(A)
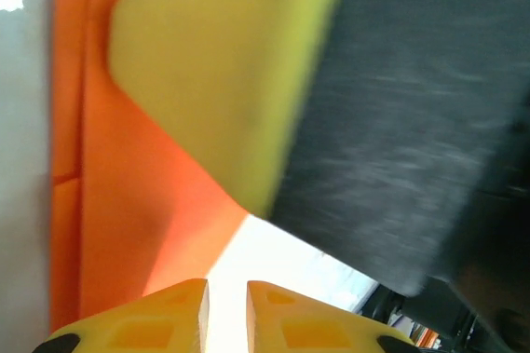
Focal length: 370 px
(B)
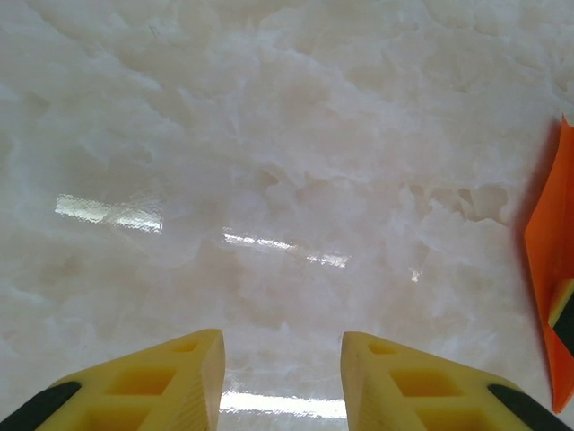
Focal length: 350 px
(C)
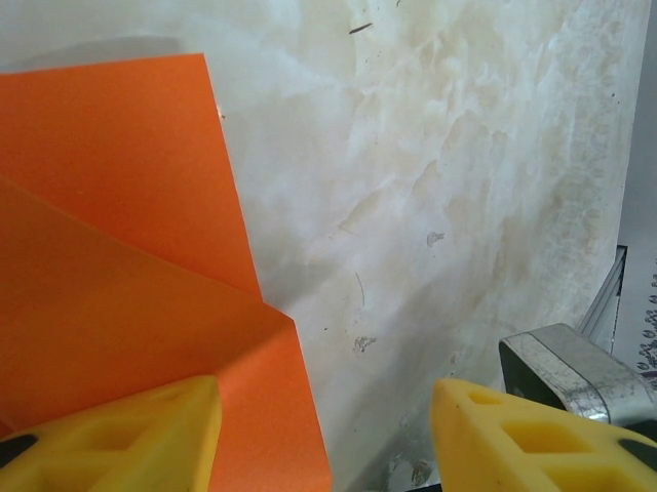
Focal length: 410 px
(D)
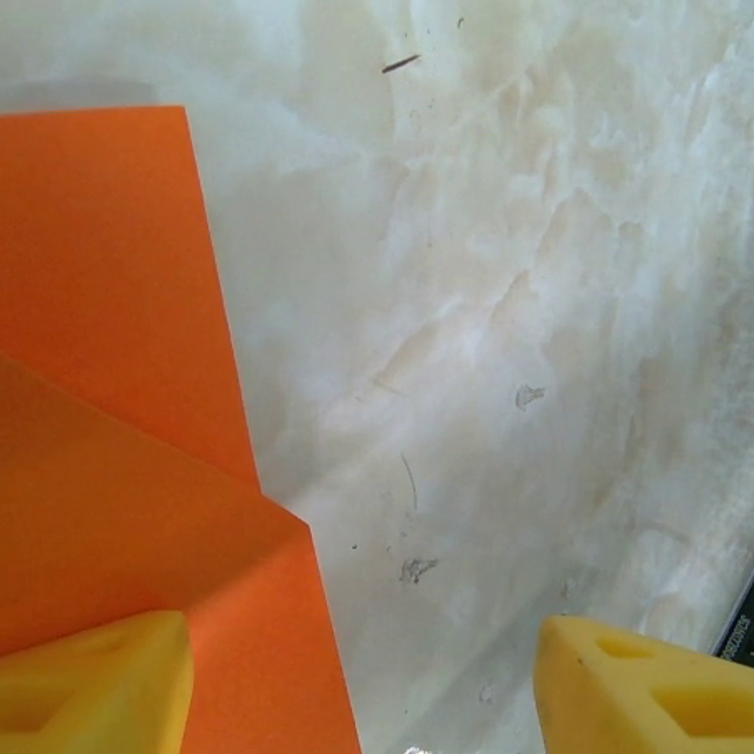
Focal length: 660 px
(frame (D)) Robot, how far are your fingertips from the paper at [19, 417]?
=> It's 5.5 centimetres.
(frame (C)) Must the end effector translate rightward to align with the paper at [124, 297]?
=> no
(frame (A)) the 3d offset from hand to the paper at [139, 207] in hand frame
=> The paper at [139, 207] is 2.2 centimetres to the left, 2.2 centimetres up and 0.8 centimetres forward.
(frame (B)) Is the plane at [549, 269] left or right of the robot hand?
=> right
